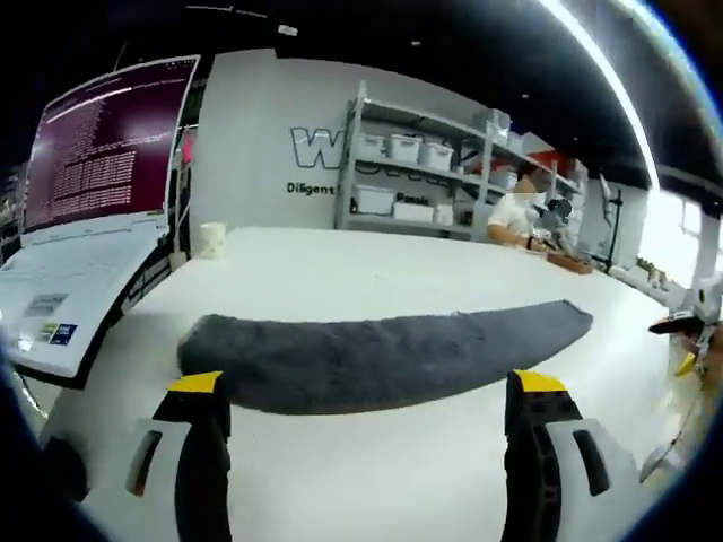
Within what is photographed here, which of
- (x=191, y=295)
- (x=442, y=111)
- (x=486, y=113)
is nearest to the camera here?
(x=191, y=295)

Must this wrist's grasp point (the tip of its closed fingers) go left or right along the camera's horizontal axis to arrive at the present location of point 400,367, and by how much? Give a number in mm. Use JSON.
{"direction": "right", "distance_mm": 38}

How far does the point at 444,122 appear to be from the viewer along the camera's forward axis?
2037 mm

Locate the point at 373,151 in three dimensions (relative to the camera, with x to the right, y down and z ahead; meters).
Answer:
(0.069, -1.150, 2.126)

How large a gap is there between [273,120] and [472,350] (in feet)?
9.11

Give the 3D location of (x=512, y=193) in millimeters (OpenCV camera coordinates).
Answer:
(1069, -562, 1455)

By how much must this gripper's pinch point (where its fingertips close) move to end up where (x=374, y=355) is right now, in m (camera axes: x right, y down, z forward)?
(0.011, 0.039, 0.118)

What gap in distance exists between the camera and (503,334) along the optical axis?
30.4 cm

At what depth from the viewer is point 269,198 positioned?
2.40 meters

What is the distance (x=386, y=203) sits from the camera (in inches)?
95.35

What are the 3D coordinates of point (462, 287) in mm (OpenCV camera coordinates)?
(234, 41, 548)

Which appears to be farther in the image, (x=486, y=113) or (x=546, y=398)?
(x=486, y=113)

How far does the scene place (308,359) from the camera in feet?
0.72

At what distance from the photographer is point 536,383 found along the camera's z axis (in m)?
0.08

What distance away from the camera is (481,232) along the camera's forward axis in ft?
5.90

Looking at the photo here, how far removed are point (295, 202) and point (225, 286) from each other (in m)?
2.30

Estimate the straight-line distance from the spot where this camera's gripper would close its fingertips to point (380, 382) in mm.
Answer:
106

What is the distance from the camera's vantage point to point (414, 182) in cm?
280.3

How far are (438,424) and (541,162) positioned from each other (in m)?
4.93

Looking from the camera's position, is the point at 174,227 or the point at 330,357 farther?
the point at 174,227

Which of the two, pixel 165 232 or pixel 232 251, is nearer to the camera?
pixel 165 232

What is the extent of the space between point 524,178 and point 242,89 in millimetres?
2853

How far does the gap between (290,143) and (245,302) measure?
246.6 centimetres

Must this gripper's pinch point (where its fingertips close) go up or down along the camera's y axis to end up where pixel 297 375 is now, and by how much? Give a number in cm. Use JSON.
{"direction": "down", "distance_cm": 4.6}

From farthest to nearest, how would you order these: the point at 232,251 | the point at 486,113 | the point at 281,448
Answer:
the point at 486,113 → the point at 232,251 → the point at 281,448

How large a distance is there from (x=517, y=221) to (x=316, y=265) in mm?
1457

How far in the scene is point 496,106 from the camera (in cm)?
259.0
